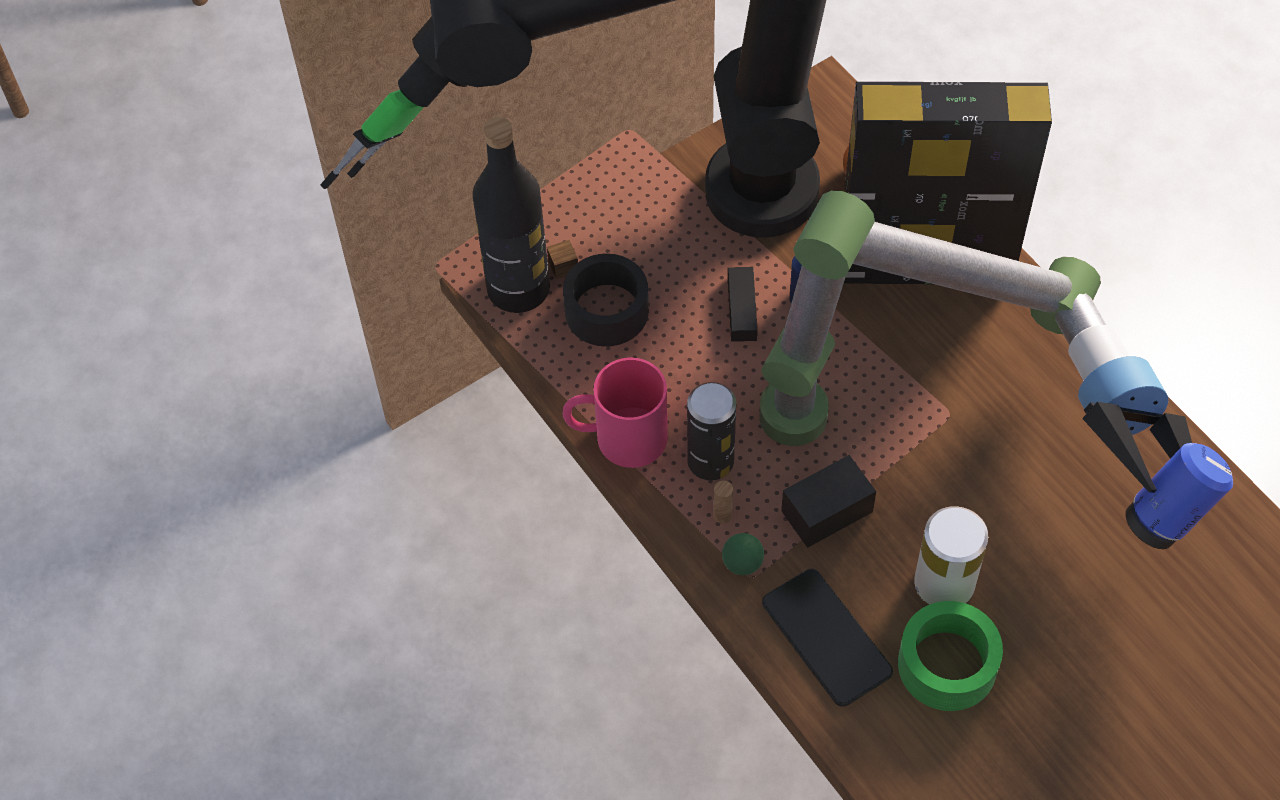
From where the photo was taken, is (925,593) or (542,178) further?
(542,178)

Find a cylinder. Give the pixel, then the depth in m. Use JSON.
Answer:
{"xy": [723, 501], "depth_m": 2.214}

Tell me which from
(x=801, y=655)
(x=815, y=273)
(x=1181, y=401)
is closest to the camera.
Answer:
(x=815, y=273)

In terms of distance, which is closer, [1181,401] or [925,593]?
[925,593]

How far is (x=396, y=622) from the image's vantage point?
3.000m

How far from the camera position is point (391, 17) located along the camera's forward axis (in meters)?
2.462

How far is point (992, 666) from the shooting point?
2111 mm

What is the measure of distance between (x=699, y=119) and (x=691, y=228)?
2.029ft

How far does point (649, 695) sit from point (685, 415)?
72.8 centimetres

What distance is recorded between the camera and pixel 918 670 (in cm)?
211.1

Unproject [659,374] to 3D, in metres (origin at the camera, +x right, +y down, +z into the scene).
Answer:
(0.022, -0.028, 2.236)

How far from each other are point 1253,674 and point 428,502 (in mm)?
1369

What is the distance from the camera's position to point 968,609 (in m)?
2.145

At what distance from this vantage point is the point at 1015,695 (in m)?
2.145

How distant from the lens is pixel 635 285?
2.389 meters

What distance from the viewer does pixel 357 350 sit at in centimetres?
324.9

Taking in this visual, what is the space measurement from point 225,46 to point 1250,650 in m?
2.176

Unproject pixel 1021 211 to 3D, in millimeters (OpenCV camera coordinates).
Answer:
(431, -213, 2289)

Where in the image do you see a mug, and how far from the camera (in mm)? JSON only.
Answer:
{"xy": [630, 399], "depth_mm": 2319}
